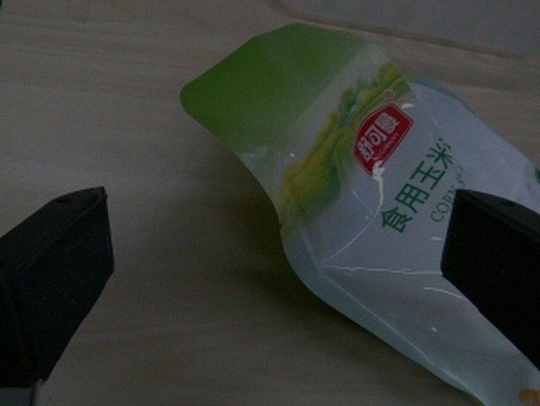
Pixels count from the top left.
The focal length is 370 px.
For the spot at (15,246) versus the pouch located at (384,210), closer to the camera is the spot at (15,246).
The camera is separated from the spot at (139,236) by 15 cm.
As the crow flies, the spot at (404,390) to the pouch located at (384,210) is 8 cm.
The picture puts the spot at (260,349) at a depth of 15 cm.
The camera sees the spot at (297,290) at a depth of 16 cm.
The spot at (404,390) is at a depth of 16 cm.
